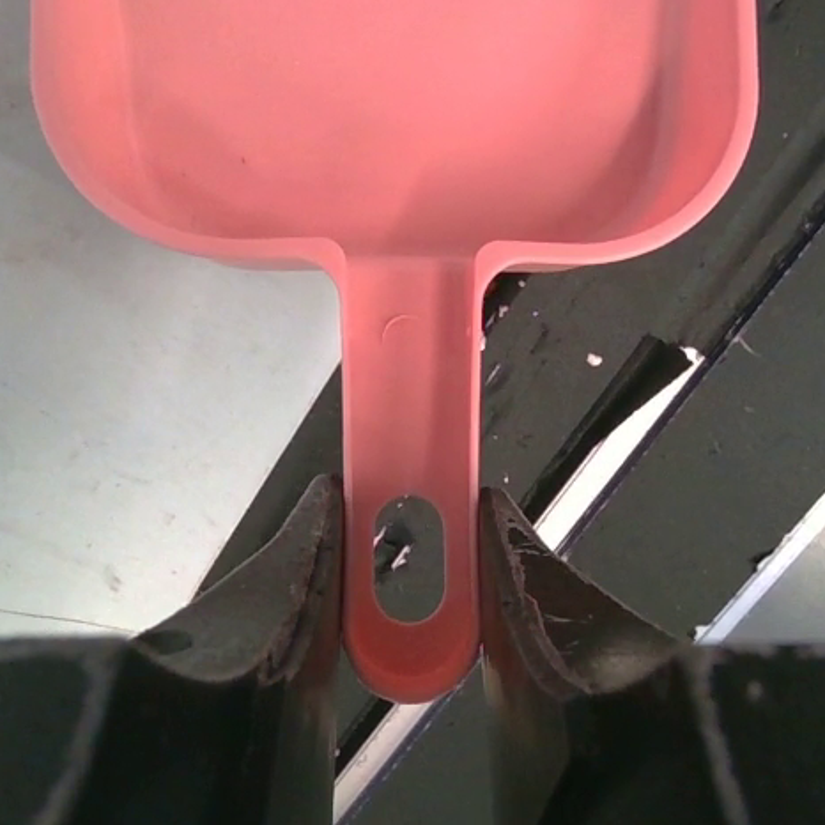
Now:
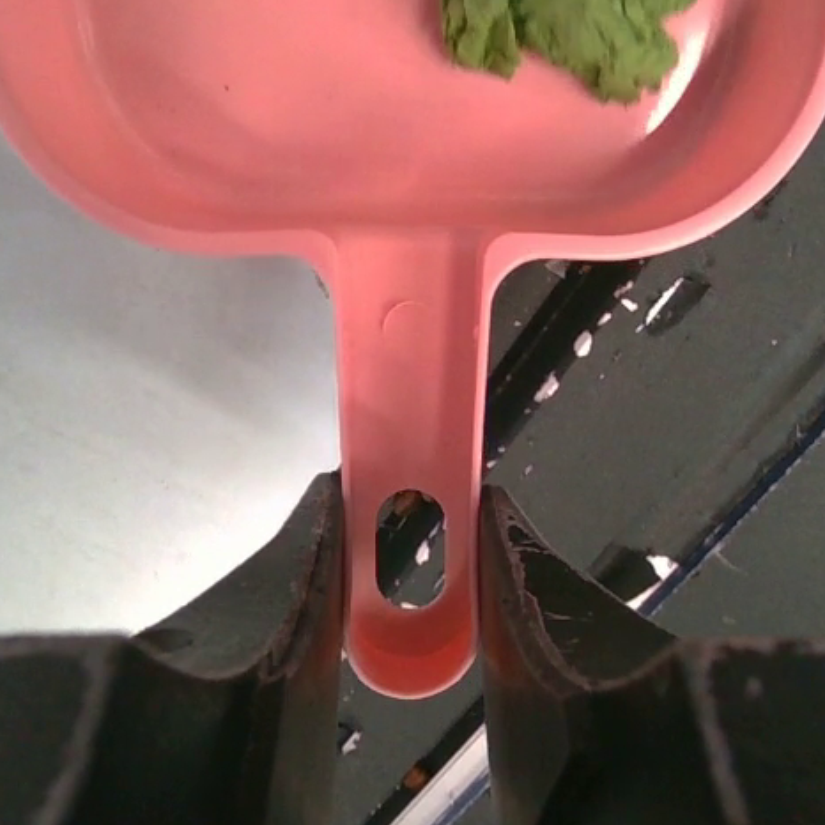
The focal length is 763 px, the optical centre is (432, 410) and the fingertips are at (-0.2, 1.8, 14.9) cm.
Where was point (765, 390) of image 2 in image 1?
[776, 182]
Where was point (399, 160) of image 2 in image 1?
out of view
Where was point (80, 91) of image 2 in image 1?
out of view
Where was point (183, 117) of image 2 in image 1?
out of view
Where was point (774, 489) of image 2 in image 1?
[788, 274]
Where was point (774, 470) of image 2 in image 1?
[788, 256]
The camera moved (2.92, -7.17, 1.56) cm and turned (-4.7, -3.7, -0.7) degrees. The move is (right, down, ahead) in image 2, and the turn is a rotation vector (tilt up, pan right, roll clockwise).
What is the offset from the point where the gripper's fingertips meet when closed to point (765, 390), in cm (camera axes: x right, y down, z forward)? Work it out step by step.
Match in image 1: (776, 182)
Lens distortion: small
With the camera's turn undone = (776, 182) rotated by (4.7, 3.7, 0.7) degrees = (852, 108)
Disparity in y = 108 - 390 = -282 px
Pixels from centre = 108 - 410 = -302 px
Depth = (focal length × move down - pixels from centre × move ahead) / disparity = (763 × (-7.17) - (-302) × 1.56) / (-282) = (-5470.71 - (-471.12)) / (-282) = -4999.59 / (-282) = 17.7 cm
Right of the camera = (x - centre x) × depth / focal length = (765 - 432) × 17.7 / 763 = 7.7 cm
Down from the camera = (y - centre y) × depth / focal length = (390 - 410) × 17.7 / 763 = -0.5 cm
Offset = (right, down, depth) - fingertips = (7.7, -0.5, 17.7) - (-0.2, 1.8, 14.9) = (7.9, -2.3, 2.8) cm
Between the fingers? no
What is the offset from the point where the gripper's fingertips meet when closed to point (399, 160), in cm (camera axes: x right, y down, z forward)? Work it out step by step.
Match in image 1: out of view, so can't triangulate
Estimated depth ≈ 14.7 cm
Right of the camera = (x - centre x) × depth / focal length = (399 - 432) × 14.7 / 763 = -0.6 cm
Down from the camera = (y - centre y) × depth / focal length = (160 - 410) × 14.7 / 763 = -4.8 cm
Offset = (right, down, depth) - fingertips = (-0.6, -4.8, 14.7) - (-0.2, 1.8, 14.9) = (-0.4, -6.6, -0.2) cm
Between the fingers? no
